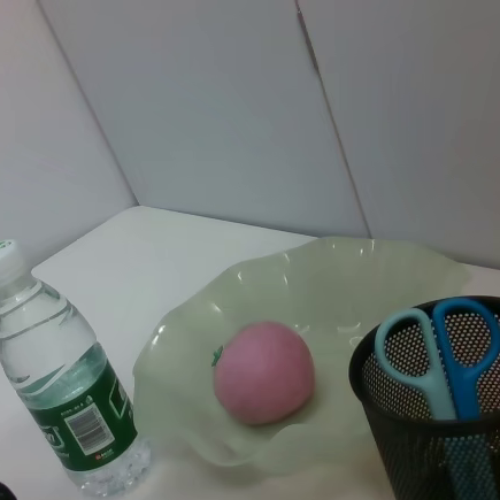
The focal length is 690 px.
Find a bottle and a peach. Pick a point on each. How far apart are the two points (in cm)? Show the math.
Bottle: pixel (60, 378), depth ≈ 41.8 cm
Peach: pixel (263, 371), depth ≈ 42.7 cm
Difference across the image ≈ 12.3 cm
Depth difference = 42.7 − 41.8 = 0.9 cm
Distance = √(difference across the image² + depth difference²) = √(12.3² + 0.9²) = 12.3 cm
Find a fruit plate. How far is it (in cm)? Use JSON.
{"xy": [172, 344], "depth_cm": 50.3}
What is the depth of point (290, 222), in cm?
68.1
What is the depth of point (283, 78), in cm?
57.4
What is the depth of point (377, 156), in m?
0.541
